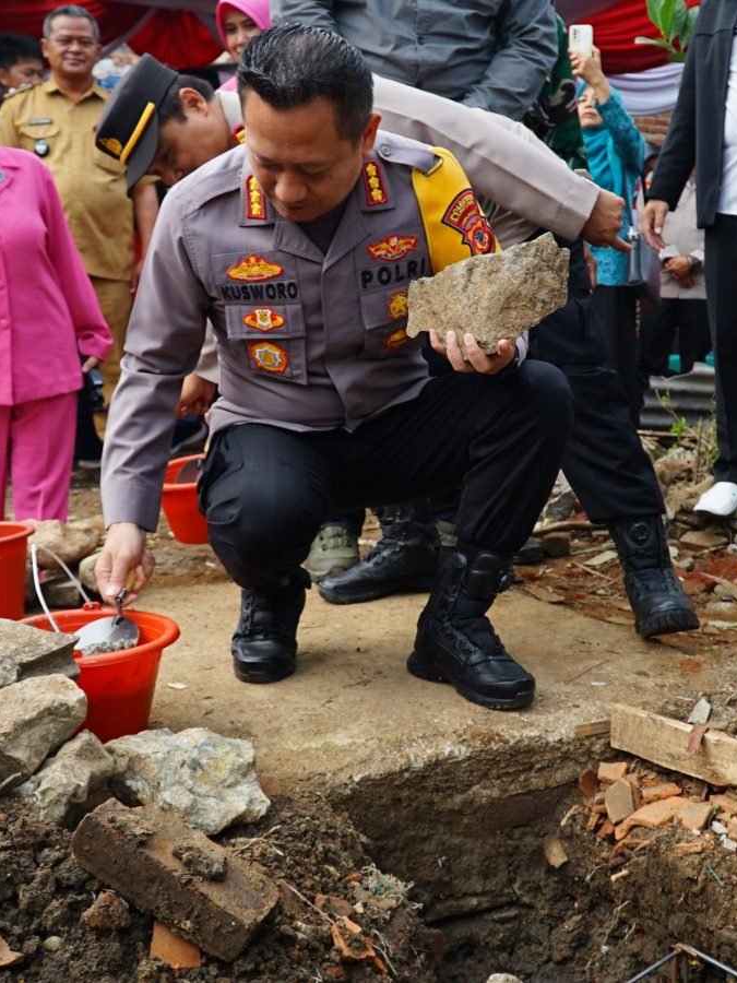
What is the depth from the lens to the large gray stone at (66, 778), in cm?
229.1
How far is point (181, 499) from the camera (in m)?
4.309
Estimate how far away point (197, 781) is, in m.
2.400
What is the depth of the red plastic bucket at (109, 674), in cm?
263.1
